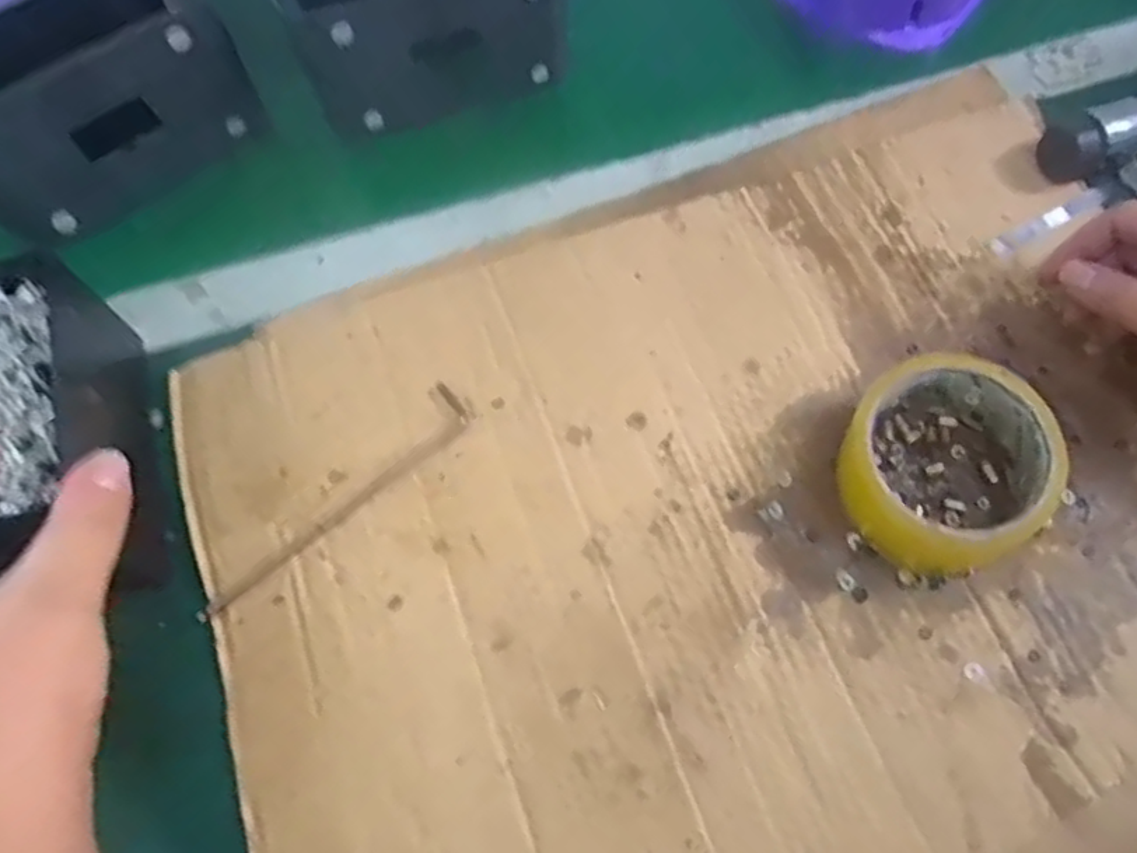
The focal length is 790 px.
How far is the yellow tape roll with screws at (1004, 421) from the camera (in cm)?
35.9
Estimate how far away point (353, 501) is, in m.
0.357
